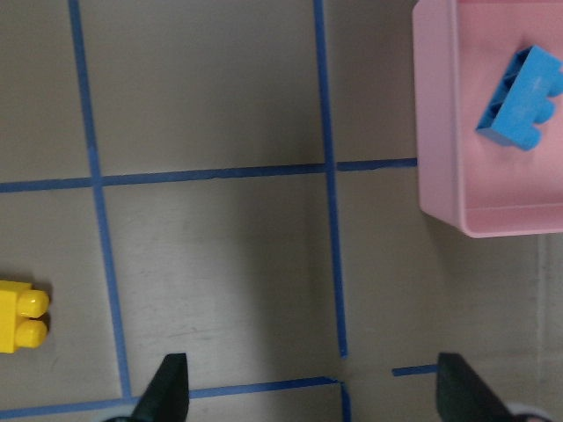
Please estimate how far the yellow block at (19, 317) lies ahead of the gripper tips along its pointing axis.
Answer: 22.8 cm.
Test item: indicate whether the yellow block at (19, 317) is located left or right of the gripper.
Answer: Left.
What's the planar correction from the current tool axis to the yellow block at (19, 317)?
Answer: Left: 27.2 cm; down: 7.2 cm.
